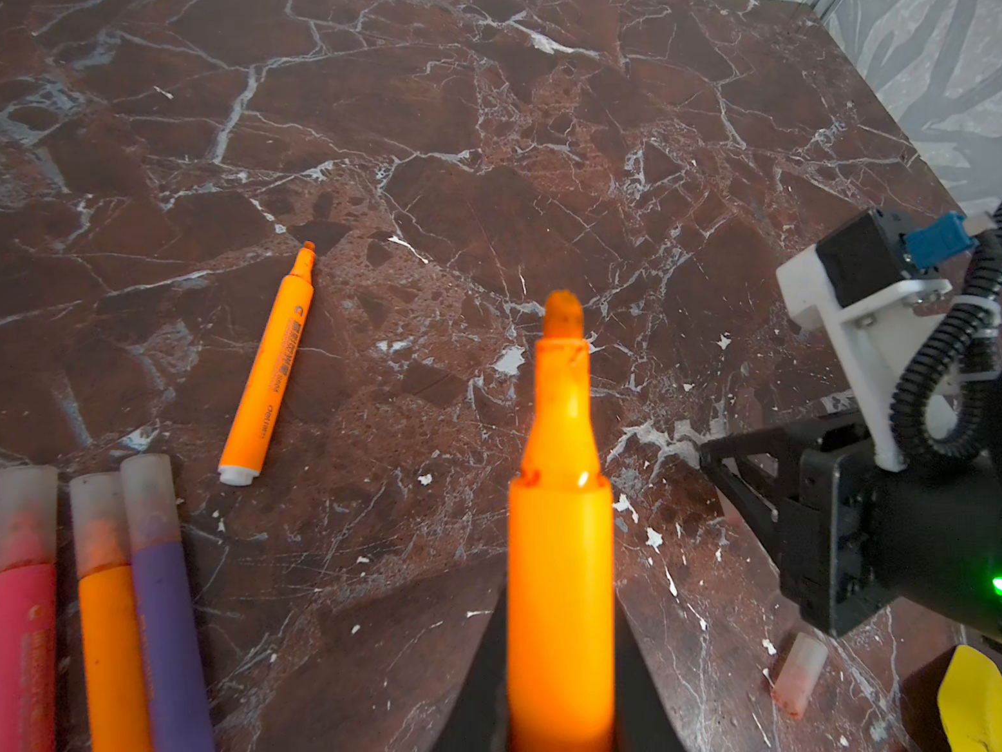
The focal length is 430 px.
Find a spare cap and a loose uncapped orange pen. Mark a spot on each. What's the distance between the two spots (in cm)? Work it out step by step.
Spare cap: at (796, 675), depth ≈ 22.5 cm
Loose uncapped orange pen: at (270, 367), depth ≈ 20.5 cm
Gap in the image plane ≈ 30.0 cm
Depth gap = 22.5 - 20.5 = 2.0 cm
Distance = √(gap in the image plane² + depth gap²) = √(30.0² + 2.0²) = 30.1 cm
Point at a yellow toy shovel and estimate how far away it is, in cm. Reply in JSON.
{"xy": [983, 709], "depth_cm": 23.4}
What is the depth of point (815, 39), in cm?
54.9
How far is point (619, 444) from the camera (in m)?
0.257
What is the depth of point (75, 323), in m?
0.201
